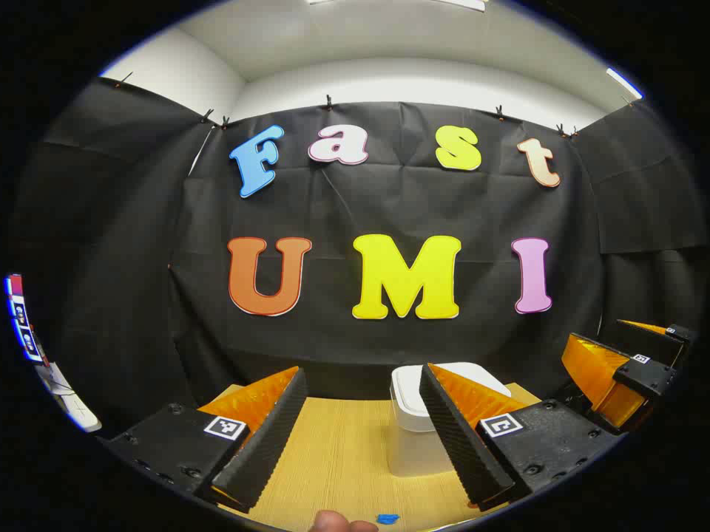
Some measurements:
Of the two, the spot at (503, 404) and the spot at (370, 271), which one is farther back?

The spot at (370, 271).

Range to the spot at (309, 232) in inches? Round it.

~28 in.

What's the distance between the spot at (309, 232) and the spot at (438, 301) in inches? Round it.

~18 in.

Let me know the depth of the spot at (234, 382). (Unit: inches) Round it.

~25 in.

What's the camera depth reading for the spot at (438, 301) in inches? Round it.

~25 in.

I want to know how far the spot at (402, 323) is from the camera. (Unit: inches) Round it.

~25 in.

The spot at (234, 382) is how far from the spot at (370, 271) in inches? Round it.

~25 in.

